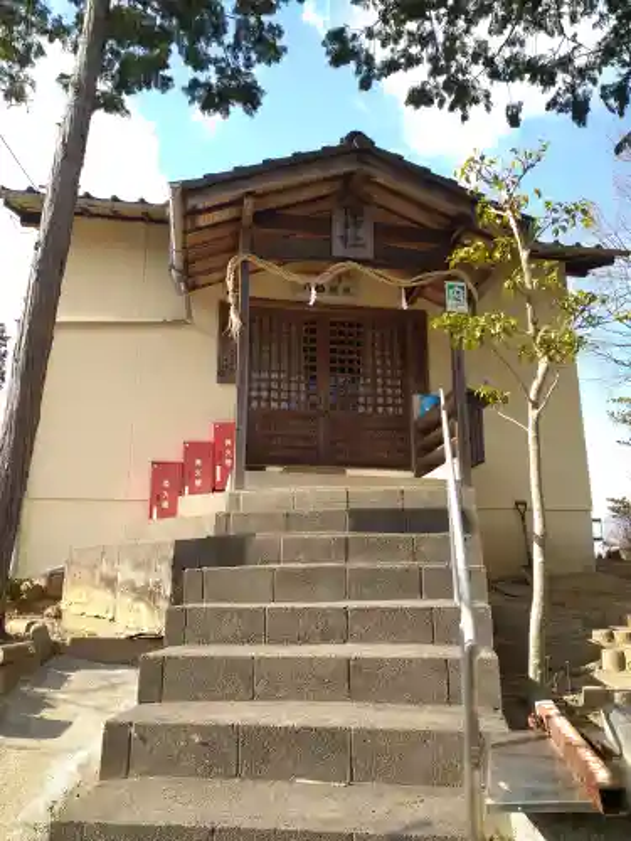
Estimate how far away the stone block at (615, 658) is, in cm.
433.4
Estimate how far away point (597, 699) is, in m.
3.68
